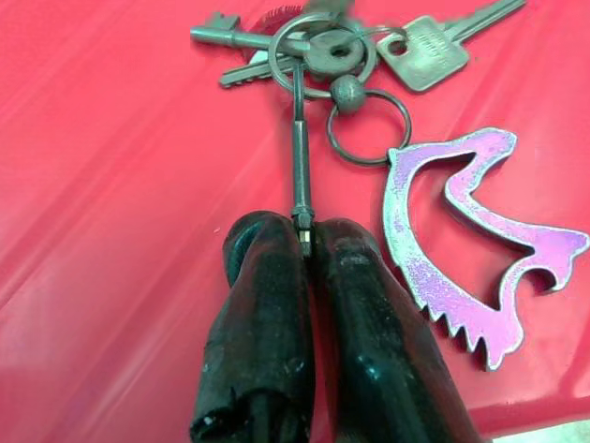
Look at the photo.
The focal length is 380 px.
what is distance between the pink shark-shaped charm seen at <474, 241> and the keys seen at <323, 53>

7.5 cm

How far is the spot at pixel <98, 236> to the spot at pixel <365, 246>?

8.7 cm

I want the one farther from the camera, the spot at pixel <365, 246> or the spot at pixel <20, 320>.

the spot at pixel <20, 320>

